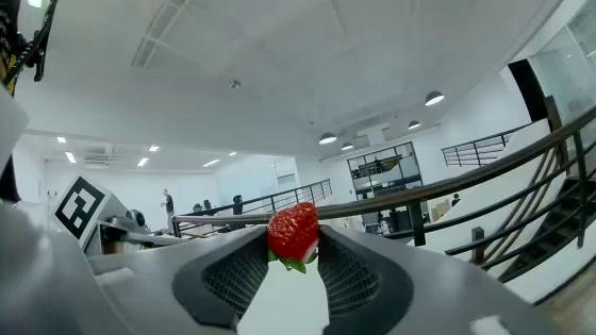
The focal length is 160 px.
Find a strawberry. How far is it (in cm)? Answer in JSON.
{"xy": [295, 231], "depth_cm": 7.6}
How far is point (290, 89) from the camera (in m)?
3.874
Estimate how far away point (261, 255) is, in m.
0.074
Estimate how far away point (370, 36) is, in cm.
277.3
